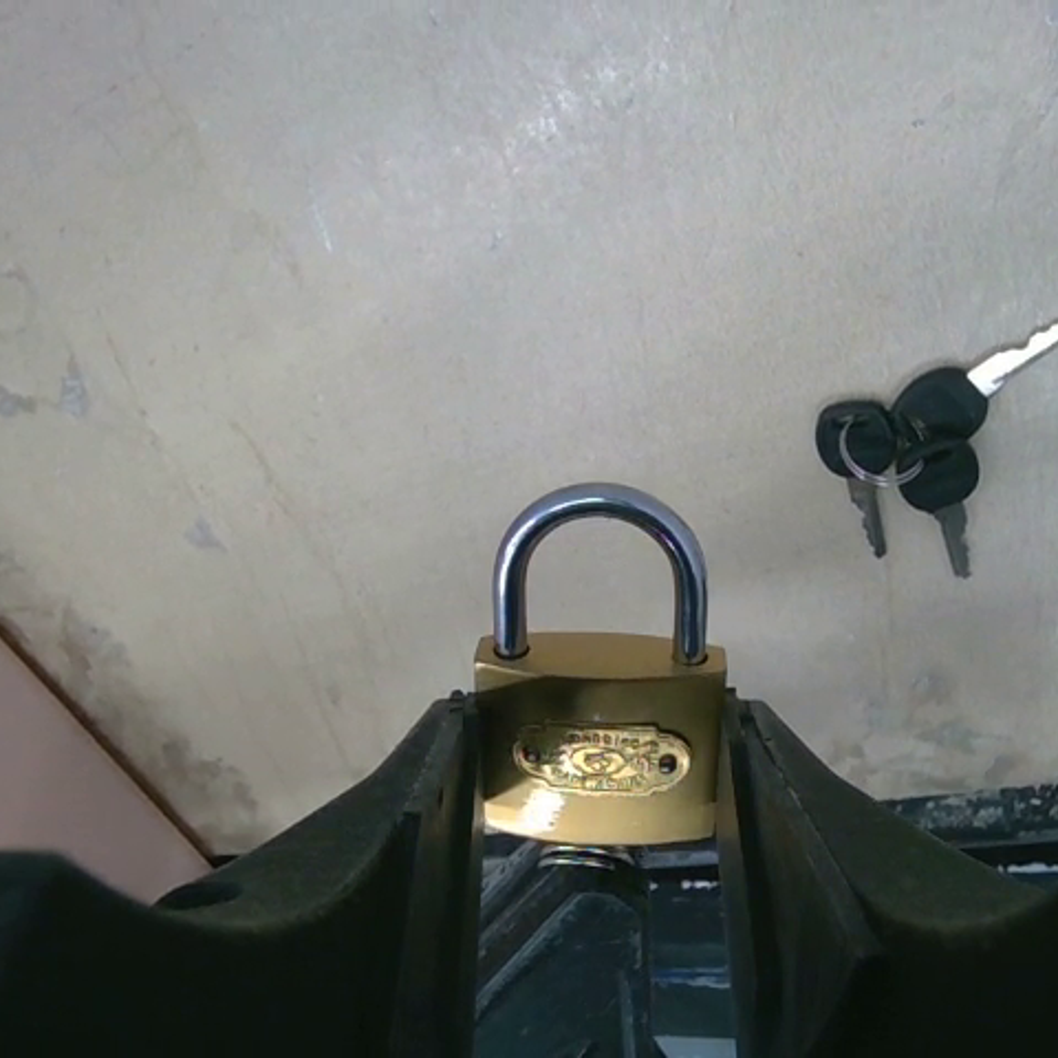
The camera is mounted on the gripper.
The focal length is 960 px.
**Question:** Find the true width of the brass padlock at (594, 699). Give it in mm. Roughly is fine.
**Answer:** 36

**Question:** Length of the brass padlock at (594, 699)? Give it in mm. Roughly is fine.
**Answer:** 54

**Question:** distance camera the steel shackle at (580, 501)
Give it in mm. Roughly is fine.
**Answer:** 131

